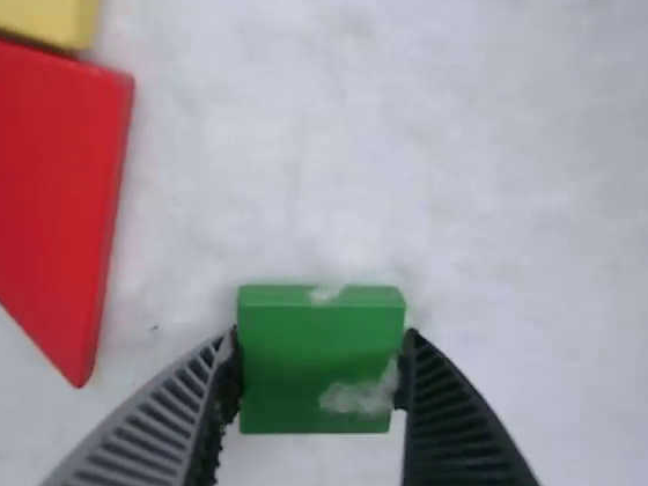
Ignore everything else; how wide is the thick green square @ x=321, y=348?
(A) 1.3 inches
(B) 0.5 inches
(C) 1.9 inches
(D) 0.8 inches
A

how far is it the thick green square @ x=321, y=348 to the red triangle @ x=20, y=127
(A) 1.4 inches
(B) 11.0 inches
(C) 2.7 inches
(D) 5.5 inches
C

